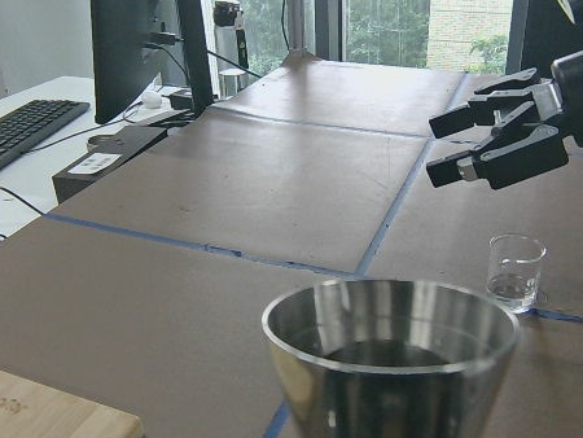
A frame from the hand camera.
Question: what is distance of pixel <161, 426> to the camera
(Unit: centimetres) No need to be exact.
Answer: The depth is 46 cm.

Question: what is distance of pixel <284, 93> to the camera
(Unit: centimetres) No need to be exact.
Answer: The depth is 116 cm.

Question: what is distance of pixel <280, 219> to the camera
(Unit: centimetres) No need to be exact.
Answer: The depth is 72 cm.

